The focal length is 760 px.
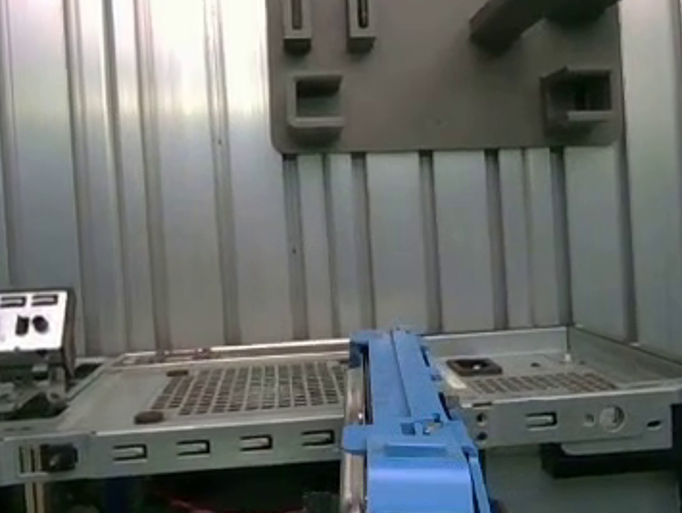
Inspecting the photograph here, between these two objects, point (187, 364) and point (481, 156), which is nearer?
point (187, 364)

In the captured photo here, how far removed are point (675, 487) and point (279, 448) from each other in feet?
0.511

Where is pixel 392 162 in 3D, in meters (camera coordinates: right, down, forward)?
(0.030, -0.055, 0.445)

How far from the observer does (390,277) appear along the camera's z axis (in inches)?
17.60

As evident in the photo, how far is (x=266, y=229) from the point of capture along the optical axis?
0.441 metres

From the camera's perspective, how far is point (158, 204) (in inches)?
17.23

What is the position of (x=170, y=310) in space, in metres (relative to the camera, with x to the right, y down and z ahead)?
(-0.098, 0.031, 0.439)

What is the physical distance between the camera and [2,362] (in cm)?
30.7

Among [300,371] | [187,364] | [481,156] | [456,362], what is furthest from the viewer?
[481,156]

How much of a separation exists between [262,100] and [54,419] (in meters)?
0.222

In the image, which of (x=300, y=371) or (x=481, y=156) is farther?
(x=481, y=156)

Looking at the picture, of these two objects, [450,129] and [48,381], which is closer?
[48,381]

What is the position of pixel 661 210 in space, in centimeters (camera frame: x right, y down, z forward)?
(19.4, -2.8, 45.8)

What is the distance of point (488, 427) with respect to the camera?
0.277 m

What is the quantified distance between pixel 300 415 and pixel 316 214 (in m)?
0.186

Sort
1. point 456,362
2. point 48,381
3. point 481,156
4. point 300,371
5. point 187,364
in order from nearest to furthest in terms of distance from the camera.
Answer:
point 48,381, point 300,371, point 187,364, point 456,362, point 481,156

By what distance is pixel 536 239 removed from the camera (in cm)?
45.3

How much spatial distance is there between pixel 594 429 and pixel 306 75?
22.5 centimetres

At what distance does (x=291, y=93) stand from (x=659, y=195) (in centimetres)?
23.3

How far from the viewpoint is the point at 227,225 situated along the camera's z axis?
0.440m

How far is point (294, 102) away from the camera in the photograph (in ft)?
1.317

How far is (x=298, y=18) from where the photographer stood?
1.374 ft

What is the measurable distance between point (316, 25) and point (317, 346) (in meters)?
0.182
